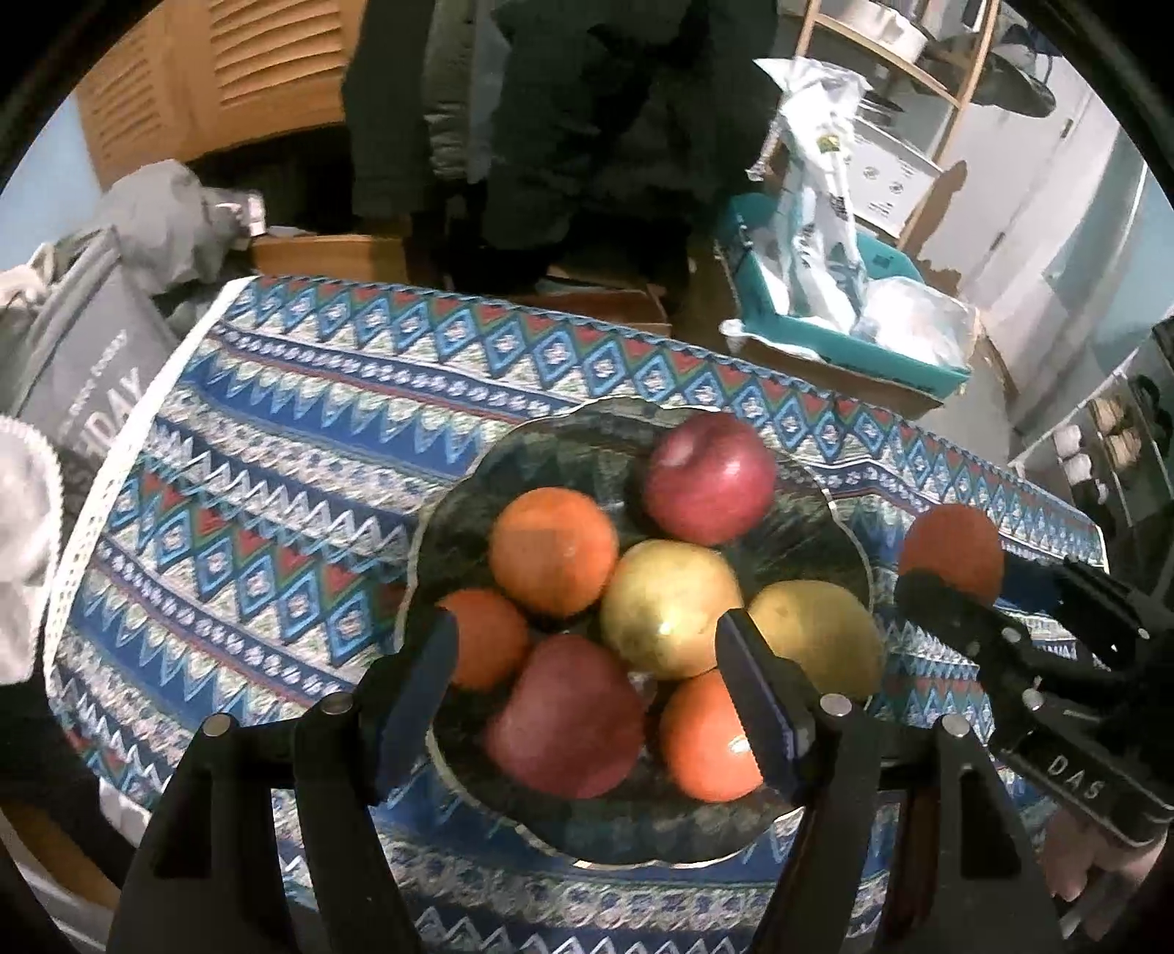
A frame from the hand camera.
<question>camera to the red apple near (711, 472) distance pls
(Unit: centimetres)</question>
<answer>20.8 centimetres</answer>
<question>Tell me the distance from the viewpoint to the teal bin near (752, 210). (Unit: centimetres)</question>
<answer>46.5 centimetres</answer>
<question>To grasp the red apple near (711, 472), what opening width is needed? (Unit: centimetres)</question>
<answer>6.9 centimetres</answer>
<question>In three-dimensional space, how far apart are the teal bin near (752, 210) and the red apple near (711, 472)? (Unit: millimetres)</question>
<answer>465 millimetres</answer>
